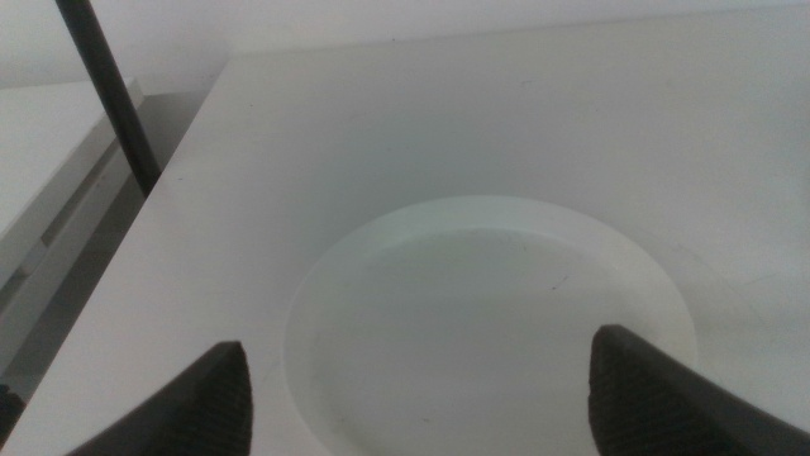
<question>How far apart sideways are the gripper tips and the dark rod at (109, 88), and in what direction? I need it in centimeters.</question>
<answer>20.2 to the left</answer>
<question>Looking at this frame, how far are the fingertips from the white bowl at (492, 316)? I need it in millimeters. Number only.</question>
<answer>173</answer>
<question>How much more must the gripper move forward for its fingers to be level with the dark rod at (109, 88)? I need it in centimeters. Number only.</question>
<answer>29.5</answer>
